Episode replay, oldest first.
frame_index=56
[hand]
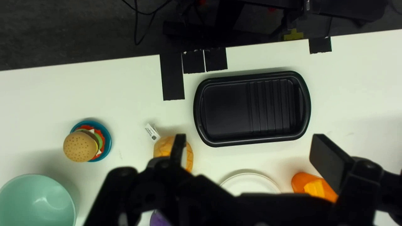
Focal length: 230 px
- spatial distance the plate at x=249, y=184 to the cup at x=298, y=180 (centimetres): 10.9
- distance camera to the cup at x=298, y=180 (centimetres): 51.4
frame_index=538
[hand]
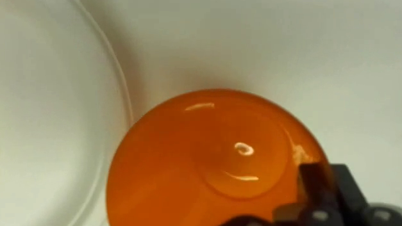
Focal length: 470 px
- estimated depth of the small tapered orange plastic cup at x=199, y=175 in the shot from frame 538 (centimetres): 18.0
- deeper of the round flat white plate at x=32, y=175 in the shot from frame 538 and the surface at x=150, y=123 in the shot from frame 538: round flat white plate at x=32, y=175 in the shot from frame 538
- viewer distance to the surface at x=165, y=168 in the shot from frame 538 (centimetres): 17.9
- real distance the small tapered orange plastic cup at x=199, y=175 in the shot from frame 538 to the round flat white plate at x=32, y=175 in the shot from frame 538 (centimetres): 9.9
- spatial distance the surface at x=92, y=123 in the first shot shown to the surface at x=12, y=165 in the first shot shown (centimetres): 22.7
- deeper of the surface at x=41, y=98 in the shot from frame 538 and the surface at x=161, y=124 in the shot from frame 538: surface at x=41, y=98 in the shot from frame 538
